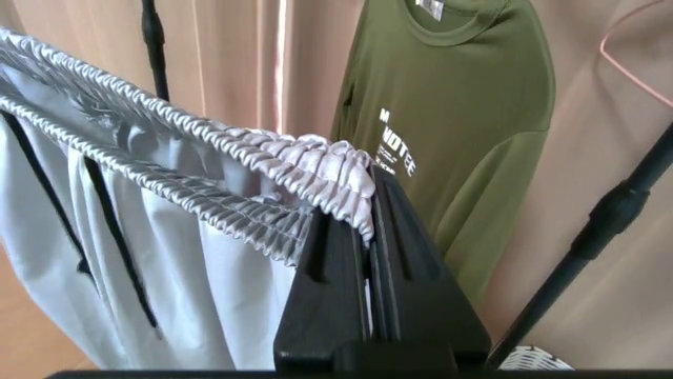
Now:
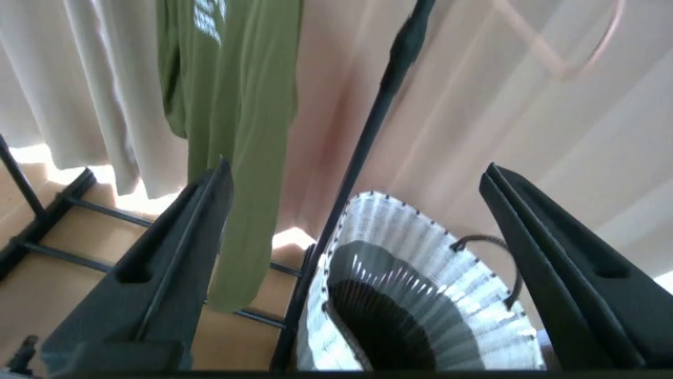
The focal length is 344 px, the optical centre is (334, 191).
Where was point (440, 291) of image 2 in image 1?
out of view
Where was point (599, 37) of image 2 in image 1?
out of view
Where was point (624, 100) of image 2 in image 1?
out of view
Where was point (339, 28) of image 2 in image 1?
hidden
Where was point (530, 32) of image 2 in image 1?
out of view
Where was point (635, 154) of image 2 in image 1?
out of view
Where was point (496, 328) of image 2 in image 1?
out of view
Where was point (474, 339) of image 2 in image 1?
out of view
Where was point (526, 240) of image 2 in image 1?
on the gripper
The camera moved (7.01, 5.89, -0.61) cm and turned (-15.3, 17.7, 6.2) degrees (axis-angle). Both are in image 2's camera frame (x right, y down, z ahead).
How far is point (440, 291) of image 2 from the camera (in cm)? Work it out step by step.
In image 1: out of view, so can't triangulate
Depth by eye ~ 79.8 cm
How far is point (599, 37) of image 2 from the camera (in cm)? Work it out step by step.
In image 1: out of view, so can't triangulate
Depth by eye ~ 55.9 cm
